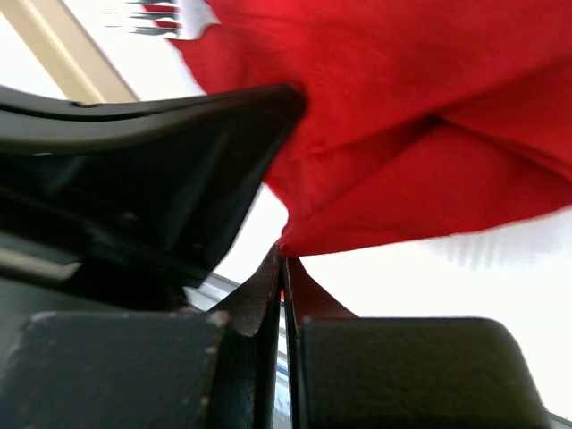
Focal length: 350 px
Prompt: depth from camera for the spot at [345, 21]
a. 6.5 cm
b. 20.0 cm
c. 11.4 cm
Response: c

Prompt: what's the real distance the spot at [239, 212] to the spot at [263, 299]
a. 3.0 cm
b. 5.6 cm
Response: b

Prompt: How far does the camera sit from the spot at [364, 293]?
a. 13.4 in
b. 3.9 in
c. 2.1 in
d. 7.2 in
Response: d

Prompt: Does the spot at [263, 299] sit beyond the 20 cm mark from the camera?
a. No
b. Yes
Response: a

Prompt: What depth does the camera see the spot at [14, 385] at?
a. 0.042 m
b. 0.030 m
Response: b

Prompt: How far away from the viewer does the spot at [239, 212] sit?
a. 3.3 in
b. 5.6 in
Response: b

